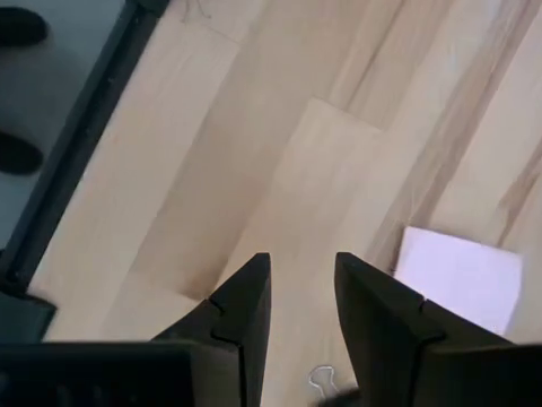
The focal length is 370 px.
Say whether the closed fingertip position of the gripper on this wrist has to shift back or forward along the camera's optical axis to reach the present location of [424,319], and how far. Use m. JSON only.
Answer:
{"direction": "back", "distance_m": 0.045}

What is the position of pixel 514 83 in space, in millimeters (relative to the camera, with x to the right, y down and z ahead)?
(140, -70, 211)

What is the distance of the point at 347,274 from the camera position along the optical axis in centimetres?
8.9

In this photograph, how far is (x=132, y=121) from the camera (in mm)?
197

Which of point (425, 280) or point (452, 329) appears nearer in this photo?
point (452, 329)

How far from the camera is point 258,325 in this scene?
0.076 m

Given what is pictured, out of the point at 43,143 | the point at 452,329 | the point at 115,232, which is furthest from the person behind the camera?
the point at 43,143

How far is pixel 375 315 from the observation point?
73 millimetres

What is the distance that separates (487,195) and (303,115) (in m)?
0.117

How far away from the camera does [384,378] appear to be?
0.071 meters

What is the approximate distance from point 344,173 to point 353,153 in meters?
0.012

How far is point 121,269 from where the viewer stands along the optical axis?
0.201 metres

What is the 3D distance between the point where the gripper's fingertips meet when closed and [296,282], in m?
0.103

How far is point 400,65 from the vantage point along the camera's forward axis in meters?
0.206

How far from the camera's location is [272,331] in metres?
0.209

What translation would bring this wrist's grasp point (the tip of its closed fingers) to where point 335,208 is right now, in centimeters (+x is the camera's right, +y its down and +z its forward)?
(2.8, -1.6, 9.9)

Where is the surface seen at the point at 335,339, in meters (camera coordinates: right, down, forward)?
(0.038, 0.079, 0.212)

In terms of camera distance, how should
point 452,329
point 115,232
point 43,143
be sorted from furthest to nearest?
point 43,143 → point 115,232 → point 452,329

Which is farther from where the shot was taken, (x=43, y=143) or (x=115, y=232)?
(x=43, y=143)

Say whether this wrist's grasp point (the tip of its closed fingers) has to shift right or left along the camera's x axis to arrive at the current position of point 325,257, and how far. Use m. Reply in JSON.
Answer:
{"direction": "right", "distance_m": 0.022}

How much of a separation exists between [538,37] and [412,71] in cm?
7.7

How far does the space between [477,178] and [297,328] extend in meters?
0.136

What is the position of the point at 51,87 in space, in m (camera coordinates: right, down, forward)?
(-0.424, -0.223, 0.694)

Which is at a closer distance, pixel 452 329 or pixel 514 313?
pixel 452 329

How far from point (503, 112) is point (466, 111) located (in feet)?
0.072

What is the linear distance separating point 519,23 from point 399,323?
8.92 inches

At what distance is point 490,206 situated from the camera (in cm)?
21.4
